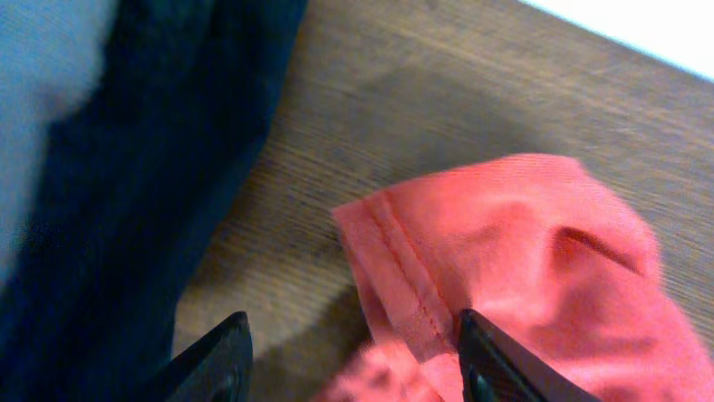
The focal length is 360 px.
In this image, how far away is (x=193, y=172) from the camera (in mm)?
92

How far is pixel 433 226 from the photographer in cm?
11.4

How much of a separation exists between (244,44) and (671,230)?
15.8 centimetres

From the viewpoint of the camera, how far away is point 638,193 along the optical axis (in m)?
0.131

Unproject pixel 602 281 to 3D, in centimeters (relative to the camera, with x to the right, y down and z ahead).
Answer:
(7.8, 2.6, 11.4)

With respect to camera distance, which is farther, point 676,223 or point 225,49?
point 676,223

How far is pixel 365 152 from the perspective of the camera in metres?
0.122

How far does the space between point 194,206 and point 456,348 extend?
0.083 metres

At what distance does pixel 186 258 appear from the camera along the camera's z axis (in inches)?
3.58

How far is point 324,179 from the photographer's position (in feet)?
0.393

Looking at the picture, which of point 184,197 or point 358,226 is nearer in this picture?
point 184,197

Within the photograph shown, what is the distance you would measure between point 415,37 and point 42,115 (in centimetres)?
10.9

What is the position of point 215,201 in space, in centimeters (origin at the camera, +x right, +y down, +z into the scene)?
(-3.7, 0.0, 9.5)

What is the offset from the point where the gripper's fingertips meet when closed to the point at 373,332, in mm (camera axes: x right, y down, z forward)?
(6, 7, 18)

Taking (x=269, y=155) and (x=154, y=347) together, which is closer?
(x=154, y=347)

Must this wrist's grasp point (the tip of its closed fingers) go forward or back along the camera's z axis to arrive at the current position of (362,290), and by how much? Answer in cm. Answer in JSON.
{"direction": "forward", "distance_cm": 2.0}

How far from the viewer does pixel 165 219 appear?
88mm

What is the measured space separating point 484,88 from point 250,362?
0.377 ft

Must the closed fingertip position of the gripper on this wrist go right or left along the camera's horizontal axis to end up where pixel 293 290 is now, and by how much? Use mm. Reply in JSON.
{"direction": "left", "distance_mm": 20}

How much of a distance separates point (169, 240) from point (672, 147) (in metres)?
0.171

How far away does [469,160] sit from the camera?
12.5 cm

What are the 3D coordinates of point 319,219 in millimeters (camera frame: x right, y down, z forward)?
(-13, 6, 119)

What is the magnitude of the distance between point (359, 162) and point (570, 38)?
0.298ft

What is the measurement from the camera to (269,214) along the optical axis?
11.7 centimetres

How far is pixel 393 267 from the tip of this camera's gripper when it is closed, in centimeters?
2.5
